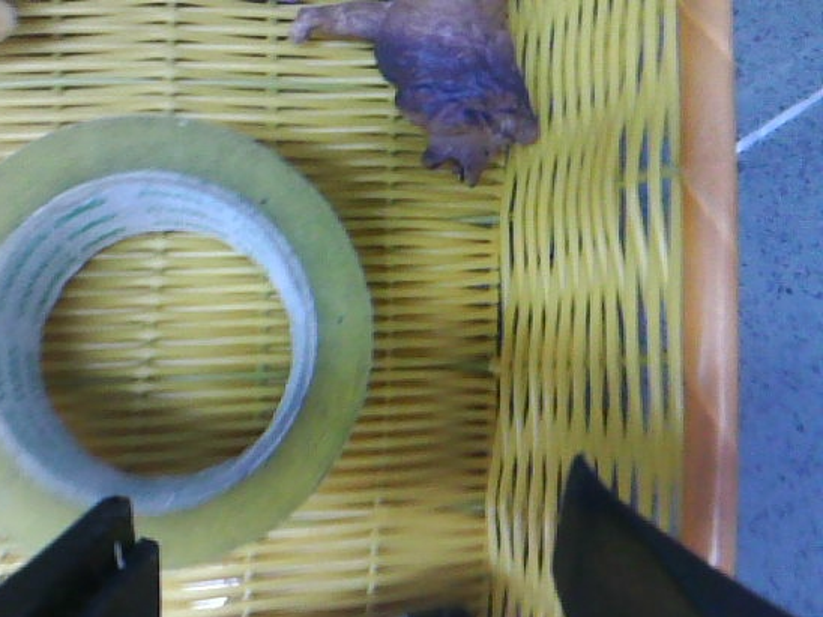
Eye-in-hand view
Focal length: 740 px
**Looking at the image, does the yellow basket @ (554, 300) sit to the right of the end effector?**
Yes.

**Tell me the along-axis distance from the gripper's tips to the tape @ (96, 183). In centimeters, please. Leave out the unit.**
8.7

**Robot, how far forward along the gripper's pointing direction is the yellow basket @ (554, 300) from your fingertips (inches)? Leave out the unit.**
4.4

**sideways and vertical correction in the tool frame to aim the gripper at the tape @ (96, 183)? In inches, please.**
2.5 to the left and 1.7 up

